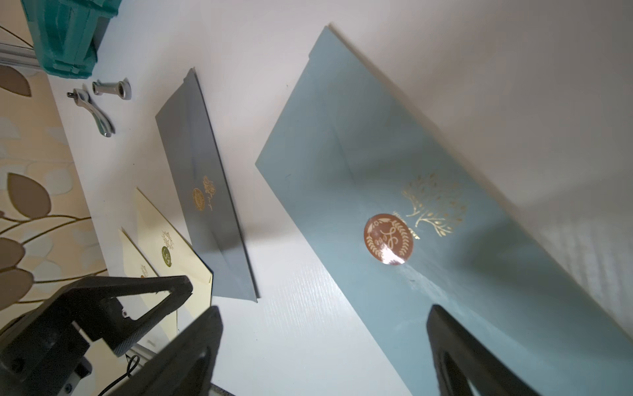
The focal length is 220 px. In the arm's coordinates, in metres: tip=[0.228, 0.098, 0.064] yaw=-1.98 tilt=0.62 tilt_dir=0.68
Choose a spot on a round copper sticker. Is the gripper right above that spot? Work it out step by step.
Round copper sticker: pixel (388, 238)
Where the gripper would land: (371, 262)
Gap right in the image ≈ 0.010 m
Gap up in the image ≈ 0.017 m
Image right, in the arm's axes = (cos(yaw), sin(yaw)) = (cos(-1.98), sin(-1.98)) = (-0.398, -0.917)
Image up, in the arm's axes = (-sin(yaw), cos(yaw)) = (0.917, -0.398)
Move = gap right × image right + gap up × image up = 0.010 × (-0.398, -0.917) + 0.017 × (0.917, -0.398) = (0.012, -0.016) m
New position = tip + move = (0.228, 0.098) + (0.012, -0.016) = (0.240, 0.082) m
Length of the move = √(0.012² + (-0.016)²) = 0.02000 m
Lined up (within 0.02 m)? 0.02000 ≥ 0.02, so no
